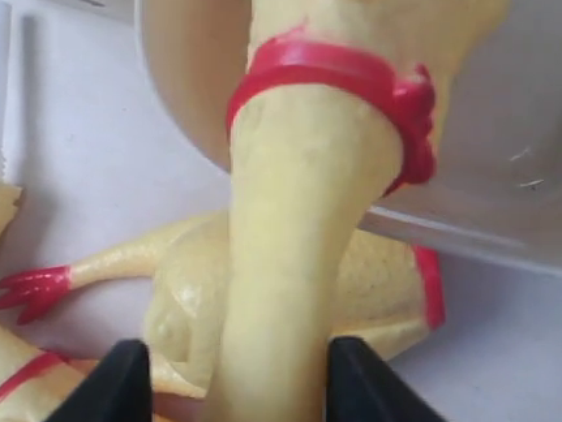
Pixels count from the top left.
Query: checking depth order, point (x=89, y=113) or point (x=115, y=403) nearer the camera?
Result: Point (x=115, y=403).
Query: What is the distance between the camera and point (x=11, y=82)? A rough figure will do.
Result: Approx. 35 centimetres.
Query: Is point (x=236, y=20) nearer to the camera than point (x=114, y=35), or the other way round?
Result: Point (x=236, y=20).
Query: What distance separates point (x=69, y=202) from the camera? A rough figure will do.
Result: Approx. 34 centimetres.
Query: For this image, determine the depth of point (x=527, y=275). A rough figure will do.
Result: Approx. 30 centimetres.
